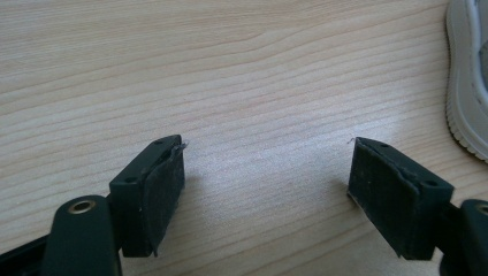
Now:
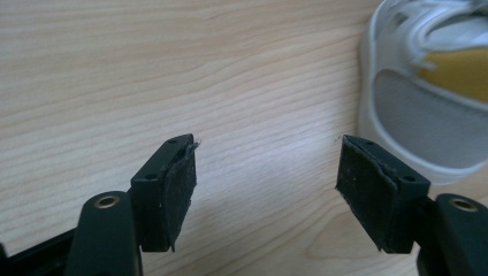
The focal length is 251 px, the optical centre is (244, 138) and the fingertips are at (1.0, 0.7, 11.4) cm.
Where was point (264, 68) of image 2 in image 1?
[330, 39]
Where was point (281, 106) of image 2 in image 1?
[351, 81]
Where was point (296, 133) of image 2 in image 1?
[370, 112]
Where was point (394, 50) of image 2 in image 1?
out of view
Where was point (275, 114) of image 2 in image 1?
[345, 89]
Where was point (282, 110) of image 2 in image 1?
[353, 86]
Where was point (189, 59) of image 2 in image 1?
[246, 27]
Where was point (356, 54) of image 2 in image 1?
[441, 26]
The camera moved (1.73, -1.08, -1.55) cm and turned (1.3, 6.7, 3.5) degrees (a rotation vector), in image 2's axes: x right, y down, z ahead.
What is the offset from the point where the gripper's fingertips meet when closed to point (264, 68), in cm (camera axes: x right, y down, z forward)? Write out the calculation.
Same point in image 1: (330, 39)
Lens distortion: small
With the camera's turn undone = (330, 39) rotated by (-1.3, -6.7, -3.5) degrees = (292, 44)
Disparity in x = 292 - 264 = 28 px
Pixels from centre = 292 - 244 = 48 px
Depth = (focal length * move right - pixels from centre * move ahead) / disparity = (251 * 1.73 - 48 * (-1.55)) / 28 = (434.23 - (-74.4)) / 28 = 508.63 / 28 = 18.2 cm
Right of the camera = (x - centre x) * depth / focal length = (264 - 244) * 18.2 / 251 = 1.5 cm
Down from the camera = (y - centre y) * depth / focal length = (68 - 138) * 18.2 / 251 = -5.1 cm
From the fingertips = (right, down, depth) - fingertips = (1.5, -5.1, 18.2) - (1.0, 0.7, 11.4) = (0.5, -5.8, 6.8) cm
Between the fingers? no
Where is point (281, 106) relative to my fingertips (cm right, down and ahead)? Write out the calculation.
Same point in image 1: (351, 81)
Lens distortion: small
With the camera's turn undone = (351, 81) rotated by (-1.3, -6.7, -3.5) degrees = (314, 84)
Disparity in x = 314 - 281 = 33 px
Pixels from centre = 314 - 244 = 70 px
Depth = (focal length * move right - pixels from centre * move ahead) / disparity = (251 * 1.73 - 70 * (-1.55)) / 33 = (434.23 - (-108.5)) / 33 = 542.73 / 33 = 16.4 cm
Right of the camera = (x - centre x) * depth / focal length = (281 - 244) * 16.4 / 251 = 2.4 cm
Down from the camera = (y - centre y) * depth / focal length = (106 - 138) * 16.4 / 251 = -2.1 cm
From the fingertips = (right, down, depth) - fingertips = (2.4, -2.1, 16.4) - (1.0, 0.7, 11.4) = (1.4, -2.8, 5.0) cm
Between the fingers? no
